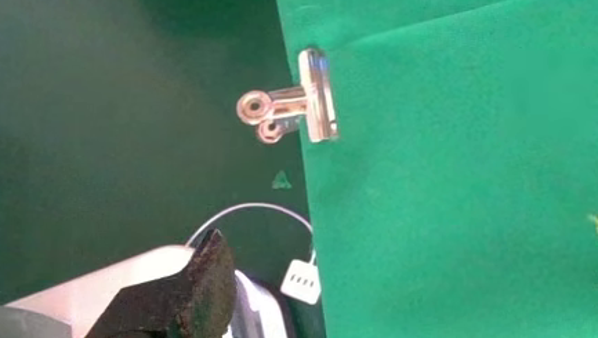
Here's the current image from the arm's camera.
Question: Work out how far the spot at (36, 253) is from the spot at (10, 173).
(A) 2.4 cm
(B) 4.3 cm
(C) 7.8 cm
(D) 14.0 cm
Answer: C

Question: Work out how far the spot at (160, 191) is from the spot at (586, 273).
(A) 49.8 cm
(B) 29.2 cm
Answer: B

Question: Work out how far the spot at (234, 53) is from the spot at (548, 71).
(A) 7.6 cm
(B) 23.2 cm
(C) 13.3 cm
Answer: B

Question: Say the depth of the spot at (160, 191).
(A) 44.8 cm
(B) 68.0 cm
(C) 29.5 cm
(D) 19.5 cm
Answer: A

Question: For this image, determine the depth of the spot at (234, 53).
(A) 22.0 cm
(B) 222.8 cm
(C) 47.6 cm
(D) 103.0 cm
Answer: C

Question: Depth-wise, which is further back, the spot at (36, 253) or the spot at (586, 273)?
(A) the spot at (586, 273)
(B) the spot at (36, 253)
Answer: B

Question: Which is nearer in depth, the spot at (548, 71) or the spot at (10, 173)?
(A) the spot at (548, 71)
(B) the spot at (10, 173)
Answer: A

